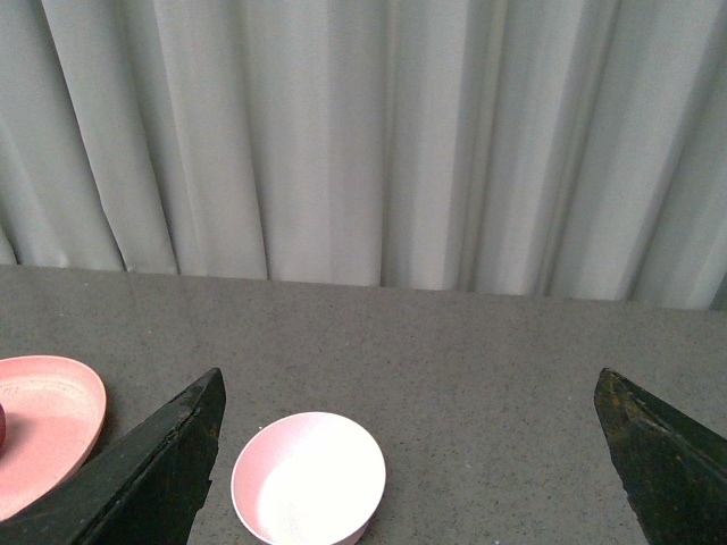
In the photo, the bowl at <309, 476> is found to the left of the gripper.
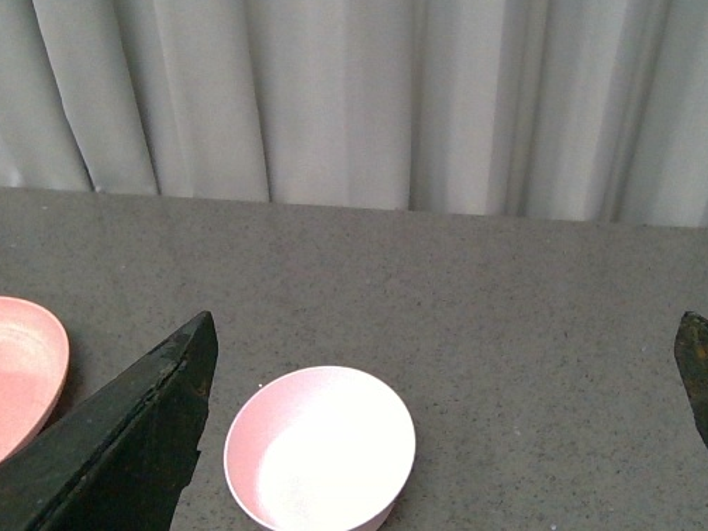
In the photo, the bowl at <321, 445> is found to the left of the gripper.
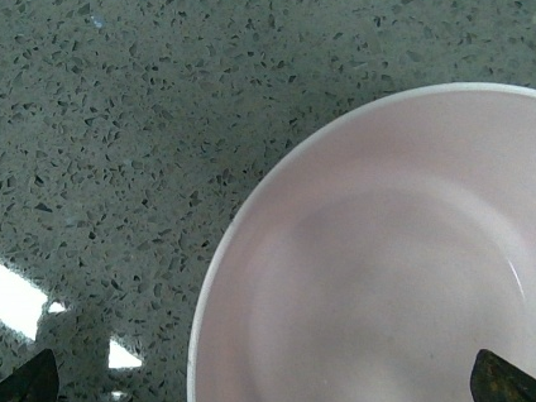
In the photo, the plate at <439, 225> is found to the right of the gripper.
